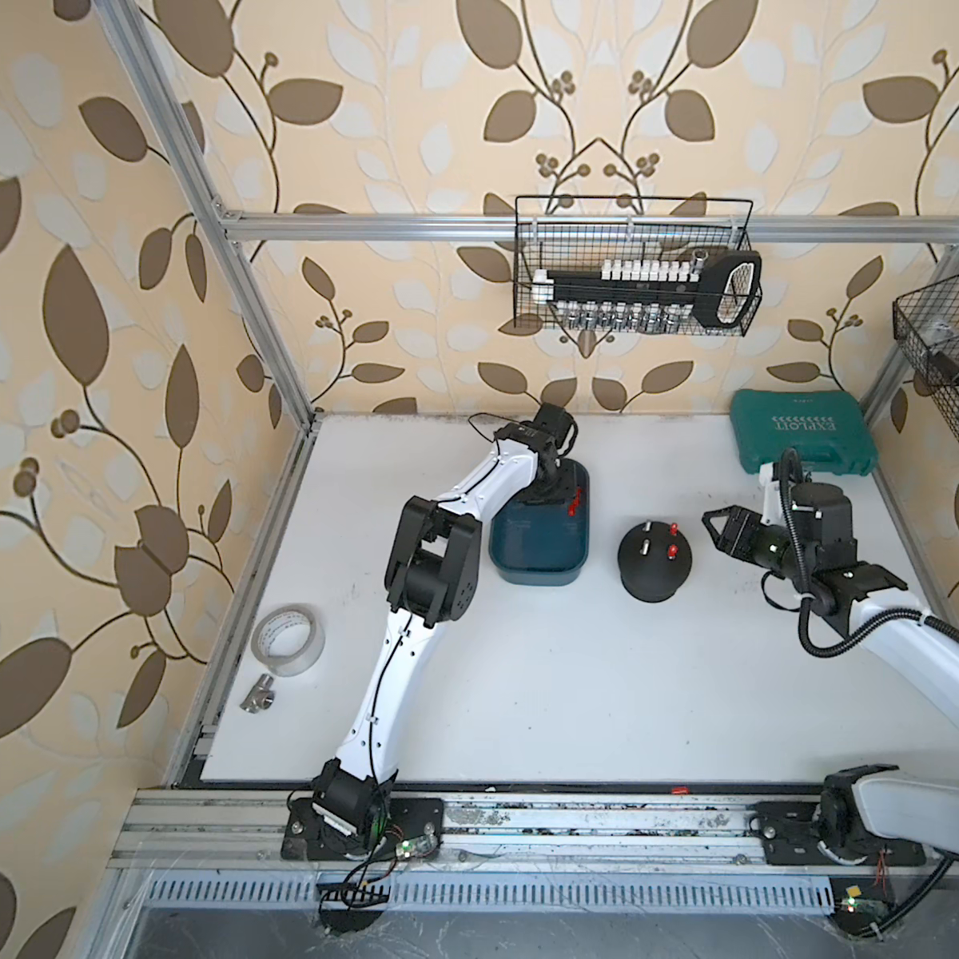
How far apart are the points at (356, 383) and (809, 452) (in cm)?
90.9
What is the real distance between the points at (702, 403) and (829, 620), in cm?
68.3
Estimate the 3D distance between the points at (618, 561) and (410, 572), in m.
0.389
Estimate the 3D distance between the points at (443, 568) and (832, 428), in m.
0.844
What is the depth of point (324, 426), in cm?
122.8
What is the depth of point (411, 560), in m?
0.666
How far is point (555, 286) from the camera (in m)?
0.849
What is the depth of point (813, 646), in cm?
59.5
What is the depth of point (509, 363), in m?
1.168
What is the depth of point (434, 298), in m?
1.049
